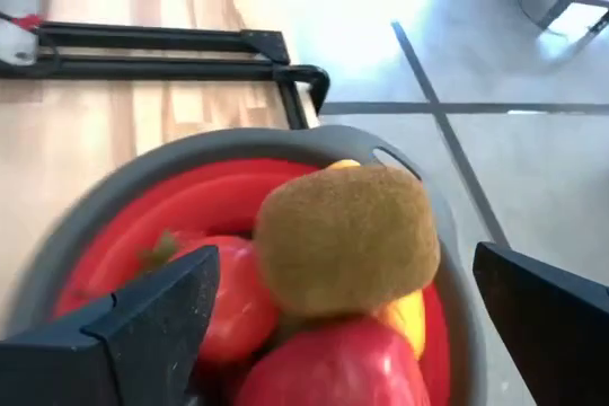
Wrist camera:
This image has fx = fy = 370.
[request] What movement along the gripper's own three axes takes its tips to the red fruit at pixel column 344, row 364?
[reply] 0 cm to the left, 4 cm down and 0 cm back to get there.
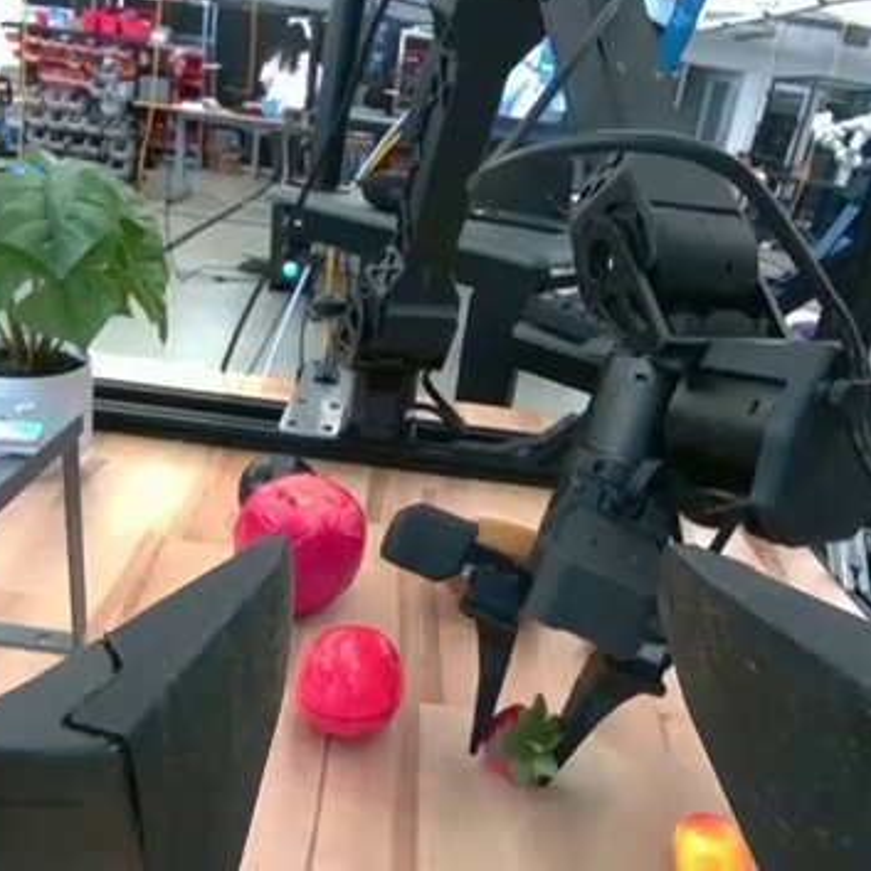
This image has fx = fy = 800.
[request] What movement along the gripper's own three axes takes its tips to the small strawberry at pixel column 524, row 731?
[reply] 4 cm to the right, 21 cm down and 21 cm forward to get there.
